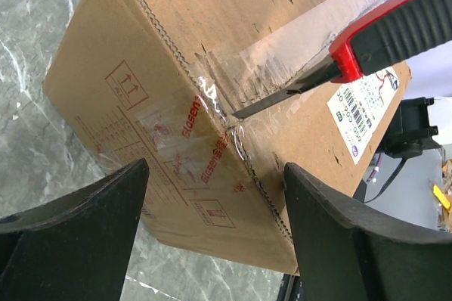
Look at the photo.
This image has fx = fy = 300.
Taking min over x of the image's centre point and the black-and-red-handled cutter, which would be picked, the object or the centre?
the centre

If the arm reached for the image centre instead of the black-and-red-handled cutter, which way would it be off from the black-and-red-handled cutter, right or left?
left

